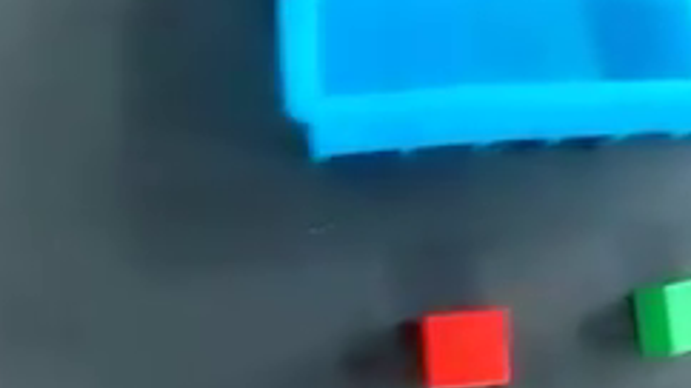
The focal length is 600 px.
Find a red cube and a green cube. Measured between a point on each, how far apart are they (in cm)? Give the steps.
Red cube: pixel (463, 343), depth ≈ 22.5 cm
Green cube: pixel (681, 315), depth ≈ 23.1 cm
Difference in the image plane ≈ 9.5 cm
Depth difference = 23.1 − 22.5 = 0.6 cm
Straight-line distance = √(difference in the image plane² + depth difference²) = √(9.5² + 0.6²) = 9.5 cm
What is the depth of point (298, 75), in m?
0.193
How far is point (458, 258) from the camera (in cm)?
25.9
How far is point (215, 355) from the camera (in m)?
0.245
